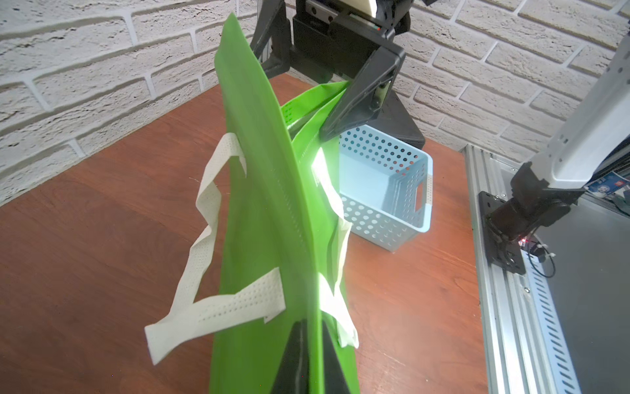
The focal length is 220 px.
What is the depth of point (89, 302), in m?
0.265
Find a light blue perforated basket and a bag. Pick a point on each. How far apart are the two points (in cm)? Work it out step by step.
Light blue perforated basket: pixel (384, 167), depth ≈ 51.3 cm
Bag: pixel (287, 352), depth ≈ 7.4 cm
Difference across the image ≈ 21.7 cm
Depth difference = 51.3 − 7.4 = 43.9 cm
Straight-line distance = √(difference across the image² + depth difference²) = √(21.7² + 43.9²) = 49.0 cm
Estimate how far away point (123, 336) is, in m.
0.252
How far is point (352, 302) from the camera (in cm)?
32.8
